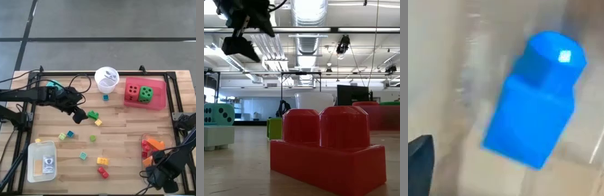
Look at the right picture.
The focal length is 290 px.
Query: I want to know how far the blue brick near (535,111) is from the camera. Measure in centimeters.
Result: 12.7 centimeters.
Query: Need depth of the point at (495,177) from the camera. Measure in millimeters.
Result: 202 millimeters.
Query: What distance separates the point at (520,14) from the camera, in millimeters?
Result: 146 millimeters.
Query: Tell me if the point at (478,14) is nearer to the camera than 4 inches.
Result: No.
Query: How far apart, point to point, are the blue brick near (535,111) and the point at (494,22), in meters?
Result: 0.053 meters.
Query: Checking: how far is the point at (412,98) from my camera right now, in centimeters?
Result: 18.3 centimeters.
